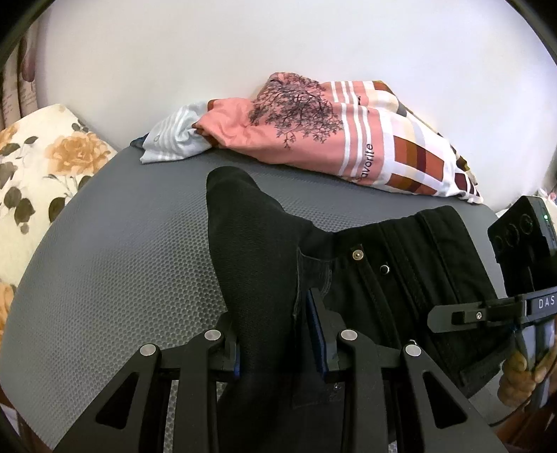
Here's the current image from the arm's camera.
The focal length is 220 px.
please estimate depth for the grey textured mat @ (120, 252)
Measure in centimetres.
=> Close to 21.6 cm.
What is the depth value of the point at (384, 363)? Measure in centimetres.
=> 6.2 cm or so.
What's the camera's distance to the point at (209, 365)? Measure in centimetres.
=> Close to 6.2 cm.
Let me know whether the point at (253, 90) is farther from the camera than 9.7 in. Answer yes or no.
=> Yes.
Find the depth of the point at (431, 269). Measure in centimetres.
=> The point at (431, 269) sits about 12.6 cm away.
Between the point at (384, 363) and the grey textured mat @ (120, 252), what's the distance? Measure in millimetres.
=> Close to 284 mm.
